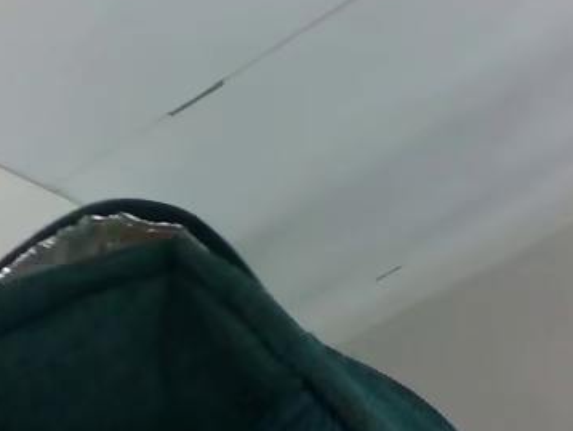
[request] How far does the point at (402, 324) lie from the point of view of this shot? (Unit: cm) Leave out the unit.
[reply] 166.2
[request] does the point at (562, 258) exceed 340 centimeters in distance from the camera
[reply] no
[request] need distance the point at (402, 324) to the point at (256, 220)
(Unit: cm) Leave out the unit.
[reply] 80.1
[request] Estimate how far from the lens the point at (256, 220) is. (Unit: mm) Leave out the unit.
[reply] 914
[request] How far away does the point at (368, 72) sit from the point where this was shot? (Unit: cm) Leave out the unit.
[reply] 73.8
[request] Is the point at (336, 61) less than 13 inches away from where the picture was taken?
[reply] no
